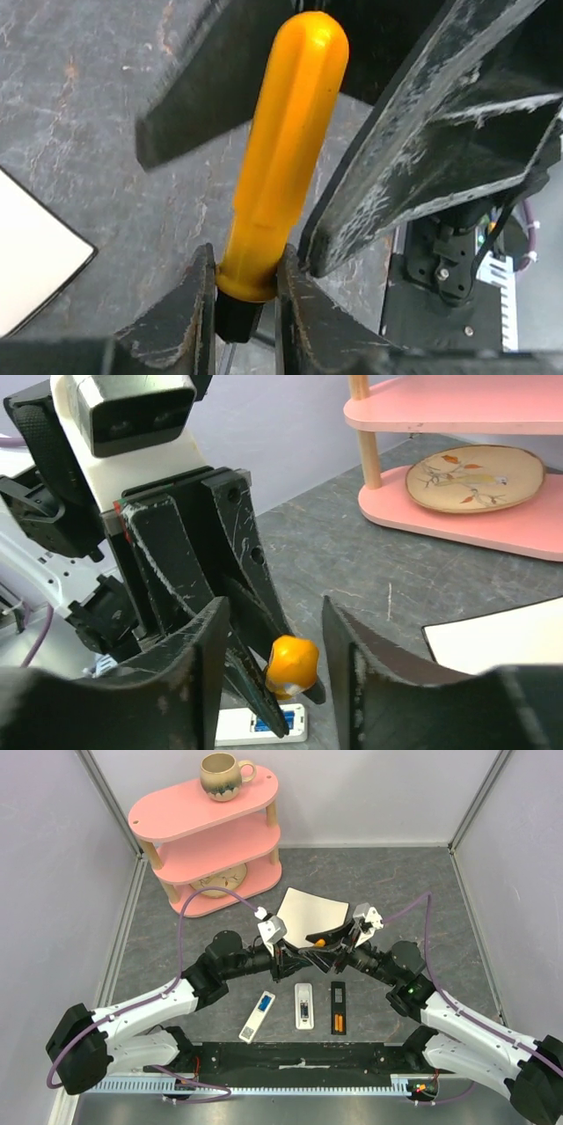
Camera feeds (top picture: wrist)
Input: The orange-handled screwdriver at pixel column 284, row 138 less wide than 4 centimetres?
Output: yes
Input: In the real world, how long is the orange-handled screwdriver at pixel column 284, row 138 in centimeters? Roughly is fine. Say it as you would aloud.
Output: nine centimetres
